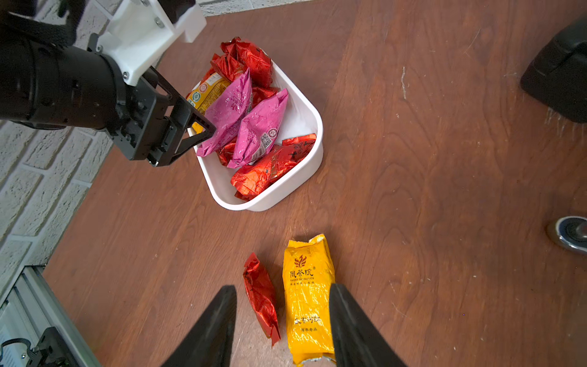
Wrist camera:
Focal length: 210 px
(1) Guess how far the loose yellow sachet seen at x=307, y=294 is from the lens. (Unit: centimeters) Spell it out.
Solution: Twenty-one centimetres.
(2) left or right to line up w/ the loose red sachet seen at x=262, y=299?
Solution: Left.
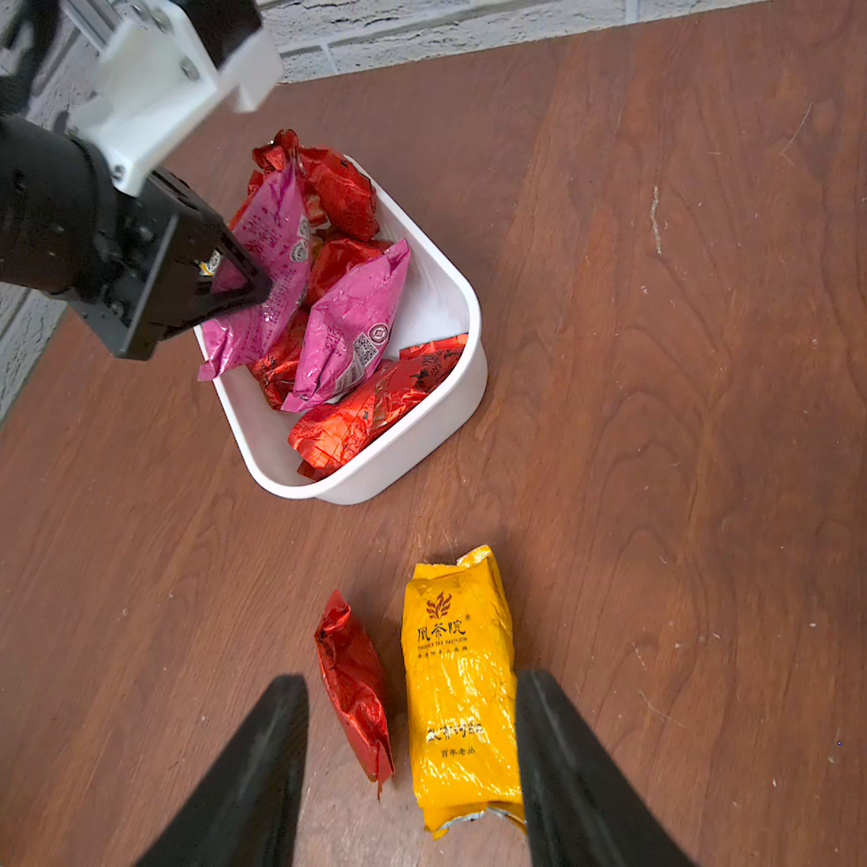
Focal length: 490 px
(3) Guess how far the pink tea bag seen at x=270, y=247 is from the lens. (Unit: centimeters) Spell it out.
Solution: Thirty-one centimetres.
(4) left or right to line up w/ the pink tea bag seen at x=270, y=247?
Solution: Left.
